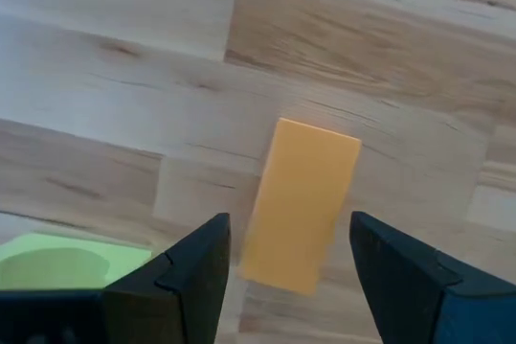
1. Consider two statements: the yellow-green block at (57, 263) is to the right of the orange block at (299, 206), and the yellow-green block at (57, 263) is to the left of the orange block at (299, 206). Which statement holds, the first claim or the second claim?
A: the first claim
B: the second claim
B
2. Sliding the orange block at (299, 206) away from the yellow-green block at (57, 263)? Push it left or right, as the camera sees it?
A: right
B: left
A
